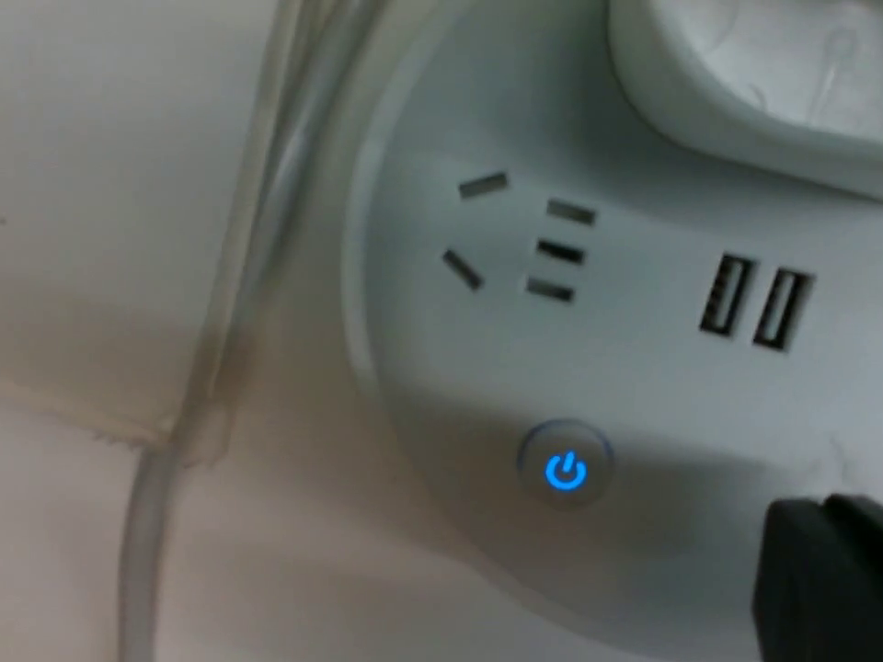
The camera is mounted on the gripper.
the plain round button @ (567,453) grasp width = 0.016 m.
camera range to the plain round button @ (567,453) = 0.135 m.
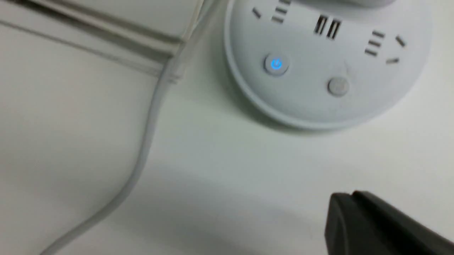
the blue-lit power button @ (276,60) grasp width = 0.016 m.
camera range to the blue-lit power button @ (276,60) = 0.213 m.
